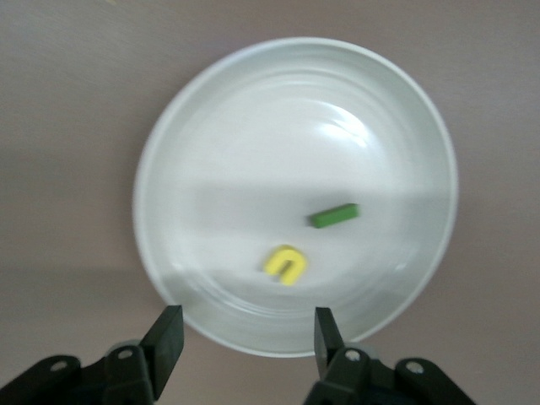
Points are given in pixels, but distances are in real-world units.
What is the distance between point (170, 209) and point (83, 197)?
2.20 inches

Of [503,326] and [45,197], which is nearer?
[45,197]

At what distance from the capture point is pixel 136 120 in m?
0.193

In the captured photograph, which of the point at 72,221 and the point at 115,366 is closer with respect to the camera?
the point at 115,366

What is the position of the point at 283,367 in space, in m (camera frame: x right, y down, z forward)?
(0.008, 0.125, 0.249)

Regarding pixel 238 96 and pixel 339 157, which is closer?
pixel 238 96

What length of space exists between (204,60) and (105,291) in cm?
16.1

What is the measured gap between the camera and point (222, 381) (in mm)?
243

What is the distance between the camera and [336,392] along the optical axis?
3.46 inches

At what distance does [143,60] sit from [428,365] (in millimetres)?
201

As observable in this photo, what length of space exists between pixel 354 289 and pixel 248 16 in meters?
0.192

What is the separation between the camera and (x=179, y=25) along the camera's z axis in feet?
0.608

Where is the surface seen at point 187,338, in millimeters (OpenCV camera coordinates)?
(-60, 96, 231)

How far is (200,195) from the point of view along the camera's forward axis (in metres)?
0.202

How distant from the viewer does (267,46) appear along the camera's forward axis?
16.8cm

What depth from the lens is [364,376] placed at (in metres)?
0.102

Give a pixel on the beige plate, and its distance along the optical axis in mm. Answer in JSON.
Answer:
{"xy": [211, 135], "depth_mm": 193}

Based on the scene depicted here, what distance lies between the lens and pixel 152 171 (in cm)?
17.8
